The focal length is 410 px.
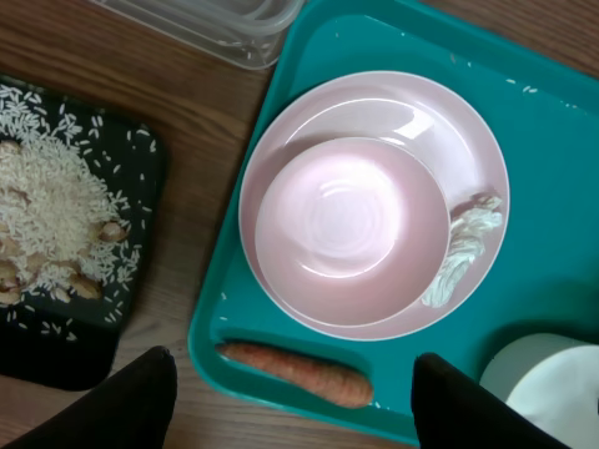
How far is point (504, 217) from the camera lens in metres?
0.283

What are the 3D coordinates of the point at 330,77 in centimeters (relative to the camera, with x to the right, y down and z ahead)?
(2.0, -9.8, 27.2)

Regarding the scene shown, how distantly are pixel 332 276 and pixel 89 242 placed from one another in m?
0.172

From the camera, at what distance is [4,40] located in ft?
0.830

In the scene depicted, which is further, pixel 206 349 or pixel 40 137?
pixel 206 349

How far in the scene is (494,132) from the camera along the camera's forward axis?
0.954ft

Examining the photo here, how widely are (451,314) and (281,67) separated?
224 mm

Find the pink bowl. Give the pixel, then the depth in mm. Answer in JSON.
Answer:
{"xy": [351, 225], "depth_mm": 289}

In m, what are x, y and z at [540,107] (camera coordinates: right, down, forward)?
(0.173, -0.083, 0.289)

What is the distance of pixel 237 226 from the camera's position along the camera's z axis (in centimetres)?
28.4

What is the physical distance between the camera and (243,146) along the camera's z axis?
0.279 metres

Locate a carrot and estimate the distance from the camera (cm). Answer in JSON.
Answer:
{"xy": [295, 367], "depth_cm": 30.1}

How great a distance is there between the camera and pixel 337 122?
267mm

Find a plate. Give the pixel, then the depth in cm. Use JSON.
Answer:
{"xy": [469, 149], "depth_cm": 27.6}

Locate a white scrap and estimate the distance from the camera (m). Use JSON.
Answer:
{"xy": [463, 243], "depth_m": 0.282}

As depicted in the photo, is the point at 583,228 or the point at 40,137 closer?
the point at 40,137

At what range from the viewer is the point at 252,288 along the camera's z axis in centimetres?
30.1

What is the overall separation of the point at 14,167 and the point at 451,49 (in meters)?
0.301

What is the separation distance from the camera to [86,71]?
261 millimetres

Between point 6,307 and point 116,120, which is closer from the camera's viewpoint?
point 116,120

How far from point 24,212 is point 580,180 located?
39.5cm
